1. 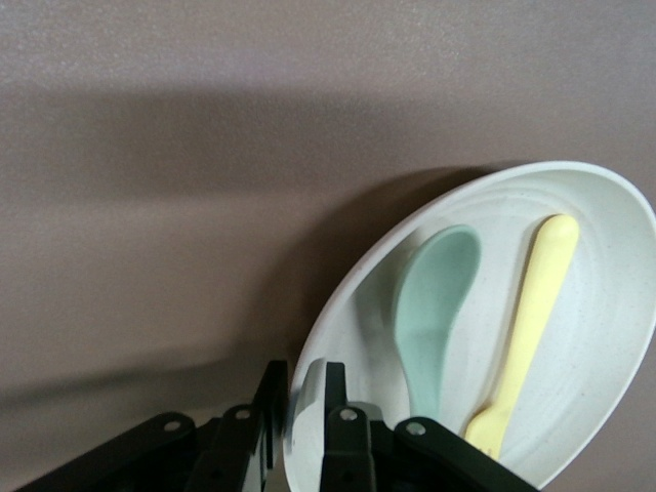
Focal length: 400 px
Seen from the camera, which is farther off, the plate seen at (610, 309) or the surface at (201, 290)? The plate seen at (610, 309)
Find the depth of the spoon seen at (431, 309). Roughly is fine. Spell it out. One hundred fifty-one millimetres
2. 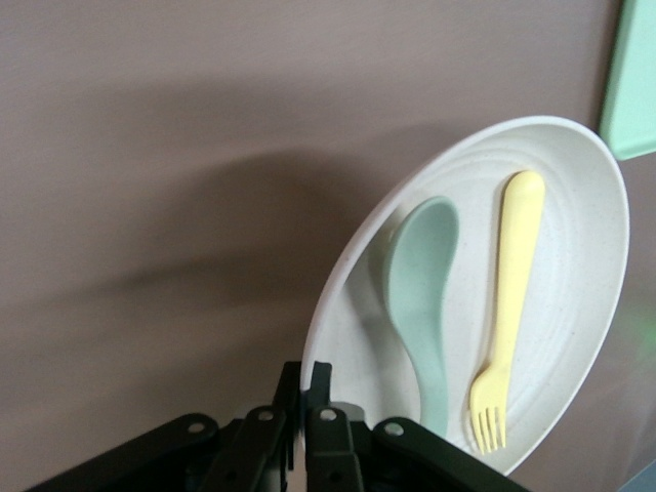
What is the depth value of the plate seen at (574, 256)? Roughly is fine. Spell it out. Two hundred eleven millimetres
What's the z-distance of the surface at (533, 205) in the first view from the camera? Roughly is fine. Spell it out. One hundred seventy-three millimetres
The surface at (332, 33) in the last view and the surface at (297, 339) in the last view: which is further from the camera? The surface at (297, 339) in the last view
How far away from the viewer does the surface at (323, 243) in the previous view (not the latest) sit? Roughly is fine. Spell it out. One hundred forty-nine millimetres
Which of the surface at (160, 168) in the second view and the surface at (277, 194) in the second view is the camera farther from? The surface at (277, 194) in the second view
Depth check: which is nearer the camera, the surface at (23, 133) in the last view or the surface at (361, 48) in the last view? The surface at (23, 133) in the last view
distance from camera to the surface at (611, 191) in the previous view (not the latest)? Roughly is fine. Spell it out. One hundred sixty-two millimetres
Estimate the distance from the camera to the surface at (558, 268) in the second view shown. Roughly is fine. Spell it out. Two hundred thirteen millimetres
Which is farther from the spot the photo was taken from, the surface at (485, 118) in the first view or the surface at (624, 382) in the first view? The surface at (624, 382) in the first view
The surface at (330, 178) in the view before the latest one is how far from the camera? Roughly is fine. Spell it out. One hundred forty-one millimetres
